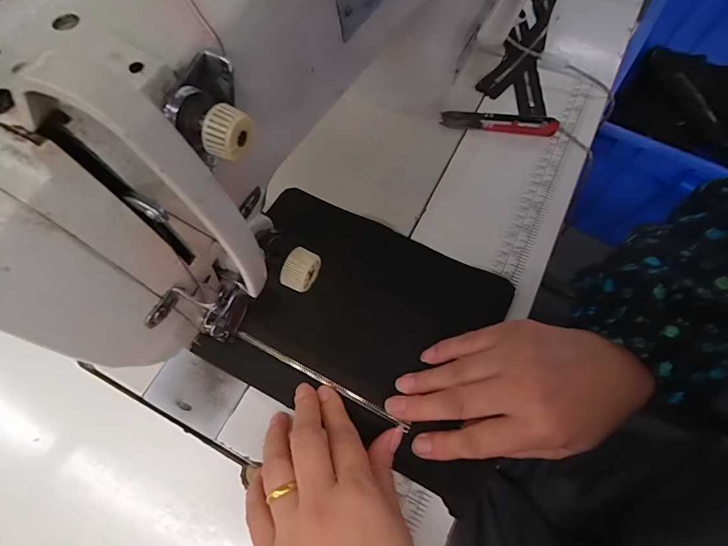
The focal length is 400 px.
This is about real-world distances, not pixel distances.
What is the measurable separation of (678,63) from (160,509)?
1069mm

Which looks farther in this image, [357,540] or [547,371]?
[547,371]

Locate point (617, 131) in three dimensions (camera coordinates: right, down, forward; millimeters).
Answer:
(289, -162, 456)

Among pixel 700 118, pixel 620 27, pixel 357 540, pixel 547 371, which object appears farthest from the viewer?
pixel 700 118

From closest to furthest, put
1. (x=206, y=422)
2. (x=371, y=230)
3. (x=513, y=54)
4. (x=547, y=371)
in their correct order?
(x=547, y=371)
(x=206, y=422)
(x=371, y=230)
(x=513, y=54)

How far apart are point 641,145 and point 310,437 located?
1.581ft

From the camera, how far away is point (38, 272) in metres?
0.110

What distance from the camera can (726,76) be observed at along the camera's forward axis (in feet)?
2.368

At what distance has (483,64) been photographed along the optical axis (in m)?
0.427

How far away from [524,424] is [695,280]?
0.481ft

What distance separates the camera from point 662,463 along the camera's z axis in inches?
13.30

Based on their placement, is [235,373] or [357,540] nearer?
[357,540]

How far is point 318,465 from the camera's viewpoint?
226 millimetres

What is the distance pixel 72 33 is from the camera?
0.115 m

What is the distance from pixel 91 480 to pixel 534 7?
2.402ft

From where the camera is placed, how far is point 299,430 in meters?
0.242

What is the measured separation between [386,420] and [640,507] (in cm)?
24.3

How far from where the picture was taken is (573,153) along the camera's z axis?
0.374m

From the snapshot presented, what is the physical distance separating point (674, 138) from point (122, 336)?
2.804ft

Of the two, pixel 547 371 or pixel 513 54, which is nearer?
pixel 547 371

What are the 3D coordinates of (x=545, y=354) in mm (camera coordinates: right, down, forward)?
(109, 49, 239)

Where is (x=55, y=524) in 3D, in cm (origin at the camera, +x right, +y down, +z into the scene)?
(-31.9, 26.1, 41.3)

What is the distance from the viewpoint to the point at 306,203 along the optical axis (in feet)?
1.172
